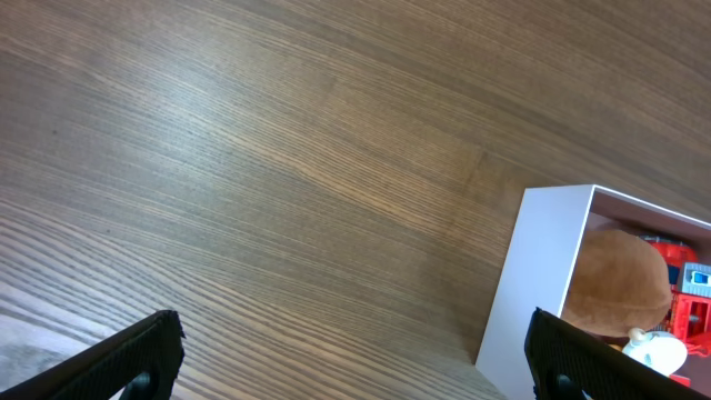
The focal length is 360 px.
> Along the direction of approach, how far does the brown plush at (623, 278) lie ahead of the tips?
6.6 inches.
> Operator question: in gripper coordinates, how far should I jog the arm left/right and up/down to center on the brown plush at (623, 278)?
Right by 8.8 inches and down by 4.6 inches.
